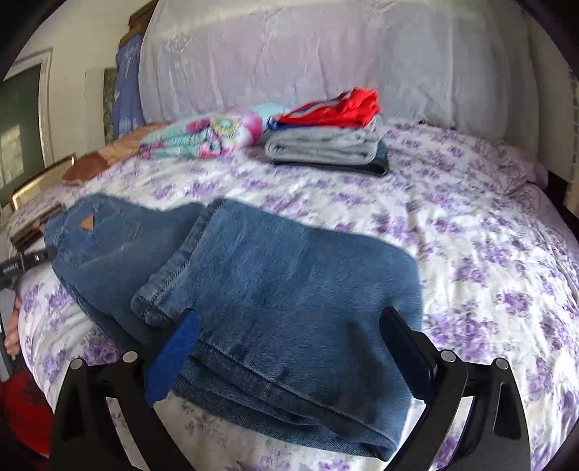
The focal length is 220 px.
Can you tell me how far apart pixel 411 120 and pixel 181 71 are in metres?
1.027

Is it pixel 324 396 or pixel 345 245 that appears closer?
pixel 324 396

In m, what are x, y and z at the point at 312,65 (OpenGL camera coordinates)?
(0.082, 0.676, -0.625)

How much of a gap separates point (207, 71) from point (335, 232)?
3.395 ft

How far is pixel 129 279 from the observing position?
152mm

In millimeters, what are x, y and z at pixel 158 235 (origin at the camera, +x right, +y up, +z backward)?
(-138, 12, -204)

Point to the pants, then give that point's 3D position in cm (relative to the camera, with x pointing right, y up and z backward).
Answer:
(290, 301), at (-0.1, -3.3, -13.2)

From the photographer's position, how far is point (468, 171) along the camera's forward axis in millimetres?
471

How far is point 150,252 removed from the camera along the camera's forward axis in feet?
0.600

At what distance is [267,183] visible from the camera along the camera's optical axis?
15.09 inches

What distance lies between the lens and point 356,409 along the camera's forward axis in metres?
0.076

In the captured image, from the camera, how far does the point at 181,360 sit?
80 millimetres

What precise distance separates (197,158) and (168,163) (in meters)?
0.093

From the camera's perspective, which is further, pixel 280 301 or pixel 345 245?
pixel 345 245

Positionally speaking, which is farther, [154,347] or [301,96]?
[301,96]

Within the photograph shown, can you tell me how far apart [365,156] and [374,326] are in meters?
0.392

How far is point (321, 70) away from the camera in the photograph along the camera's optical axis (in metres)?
0.630

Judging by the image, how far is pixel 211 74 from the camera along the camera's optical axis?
0.728 m
